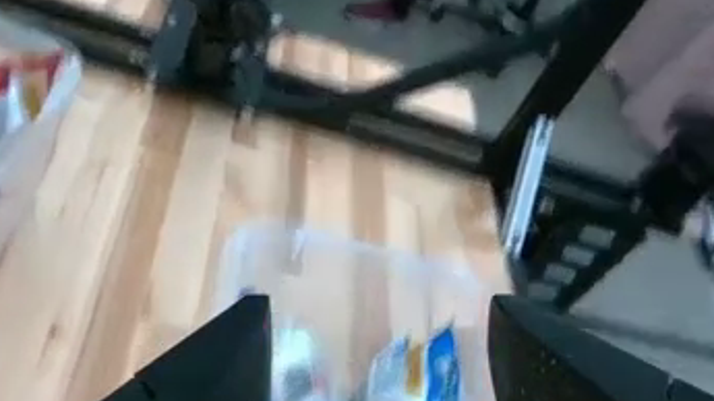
Please report the distance between the lens and pixel x=305, y=222. Use a full sentence.
Answer: The image puts pixel x=305, y=222 at a depth of 27.0 inches.
Which is farther away in this picture, pixel x=586, y=354 or pixel x=570, y=182? Use a full sentence.
Answer: Of the pair pixel x=586, y=354 and pixel x=570, y=182, the one farther out is pixel x=570, y=182.
Let me know whether pixel x=396, y=34 is farther from the camera than 60 inches. Yes or no?
Answer: yes
Pixel x=483, y=238 is less than 40 inches from camera, true? Yes or no?
Answer: yes
Calculate the distance from pixel x=595, y=187 to pixel x=586, y=354. Use a full sentence.
Answer: The straight-line distance between pixel x=595, y=187 and pixel x=586, y=354 is 33.7 inches.
Depth reading at pixel x=92, y=65? Use a full sentence.
Answer: Pixel x=92, y=65 appears at a camera distance of 28.2 inches.
Is pixel x=595, y=187 at less than 66 inches from the camera? Yes or no?
Answer: yes
